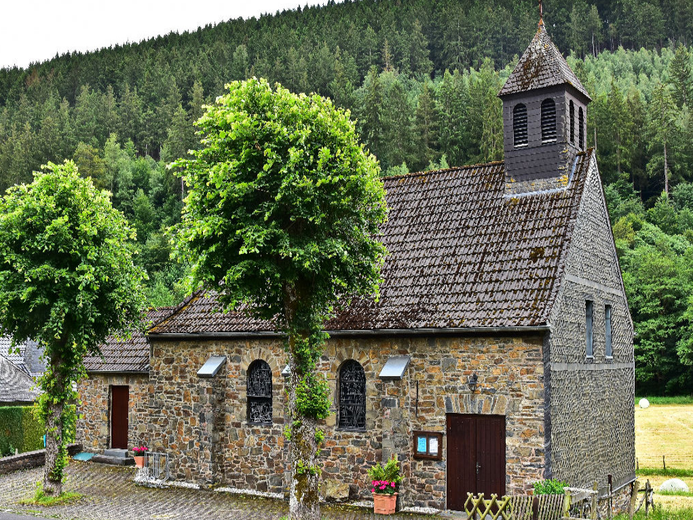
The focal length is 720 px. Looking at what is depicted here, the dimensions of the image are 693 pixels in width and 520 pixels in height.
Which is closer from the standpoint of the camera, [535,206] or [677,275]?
[535,206]

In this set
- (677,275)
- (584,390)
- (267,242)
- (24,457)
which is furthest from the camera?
(677,275)

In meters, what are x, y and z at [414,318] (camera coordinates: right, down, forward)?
(1.62, 1.40, 17.15)

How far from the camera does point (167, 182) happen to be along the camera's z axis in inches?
3102

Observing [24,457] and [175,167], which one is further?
[24,457]

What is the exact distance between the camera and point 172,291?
210 feet

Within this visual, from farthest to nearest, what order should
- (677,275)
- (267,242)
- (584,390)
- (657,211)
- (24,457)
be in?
(657,211) > (677,275) > (24,457) > (584,390) > (267,242)

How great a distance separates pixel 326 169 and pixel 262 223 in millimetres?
1780

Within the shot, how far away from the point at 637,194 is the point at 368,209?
62.4m

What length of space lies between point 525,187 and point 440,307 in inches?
178

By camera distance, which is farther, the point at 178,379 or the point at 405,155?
the point at 405,155

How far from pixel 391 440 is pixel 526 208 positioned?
690cm

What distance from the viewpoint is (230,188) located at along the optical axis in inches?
582

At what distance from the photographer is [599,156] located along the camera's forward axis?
74.5 meters

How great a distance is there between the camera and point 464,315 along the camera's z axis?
54.4 feet

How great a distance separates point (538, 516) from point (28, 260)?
13.0m

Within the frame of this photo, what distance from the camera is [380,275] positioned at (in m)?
19.0

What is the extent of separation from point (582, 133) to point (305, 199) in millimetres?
10071

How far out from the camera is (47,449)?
59.5ft

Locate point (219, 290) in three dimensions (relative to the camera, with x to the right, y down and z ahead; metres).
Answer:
(-2.87, 0.68, 16.21)

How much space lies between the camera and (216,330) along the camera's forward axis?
20.0m

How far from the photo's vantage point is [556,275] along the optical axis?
16.3m

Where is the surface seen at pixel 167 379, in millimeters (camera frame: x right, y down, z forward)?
(-5262, 3498, 21035)
